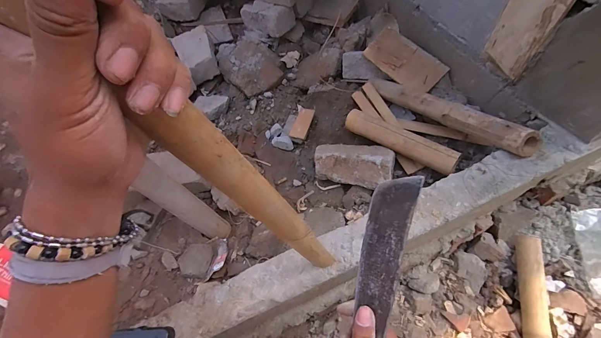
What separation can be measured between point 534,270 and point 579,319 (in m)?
0.14

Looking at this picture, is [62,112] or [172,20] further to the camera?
[172,20]

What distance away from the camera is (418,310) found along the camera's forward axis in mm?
699

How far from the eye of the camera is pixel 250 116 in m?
0.90

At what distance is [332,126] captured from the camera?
82.1 centimetres

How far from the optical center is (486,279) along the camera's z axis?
72.7cm

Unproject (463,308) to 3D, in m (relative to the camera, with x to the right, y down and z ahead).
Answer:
(0.390, 0.333, 0.708)

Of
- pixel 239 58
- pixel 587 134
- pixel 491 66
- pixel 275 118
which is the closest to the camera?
pixel 587 134

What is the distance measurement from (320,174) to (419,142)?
234 mm

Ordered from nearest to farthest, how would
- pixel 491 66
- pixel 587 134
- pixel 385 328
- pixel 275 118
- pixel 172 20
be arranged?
1. pixel 385 328
2. pixel 587 134
3. pixel 491 66
4. pixel 275 118
5. pixel 172 20

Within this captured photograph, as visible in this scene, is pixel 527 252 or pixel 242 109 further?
pixel 242 109

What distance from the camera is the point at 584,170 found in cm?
70.3

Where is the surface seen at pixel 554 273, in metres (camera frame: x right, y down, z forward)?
(0.613, 0.252, 0.714)

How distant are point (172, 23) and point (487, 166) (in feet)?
3.95

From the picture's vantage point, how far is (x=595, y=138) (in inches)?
20.72

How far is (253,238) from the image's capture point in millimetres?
713

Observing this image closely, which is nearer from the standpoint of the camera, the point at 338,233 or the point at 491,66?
the point at 338,233

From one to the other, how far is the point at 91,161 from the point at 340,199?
2.003 ft

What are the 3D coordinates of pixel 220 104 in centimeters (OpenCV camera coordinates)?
(-23.9, -19.3, 89.2)

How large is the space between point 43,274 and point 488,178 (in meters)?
0.62

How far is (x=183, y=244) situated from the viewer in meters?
0.73

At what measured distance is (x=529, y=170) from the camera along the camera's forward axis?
21.32 inches

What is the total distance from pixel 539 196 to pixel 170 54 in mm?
888
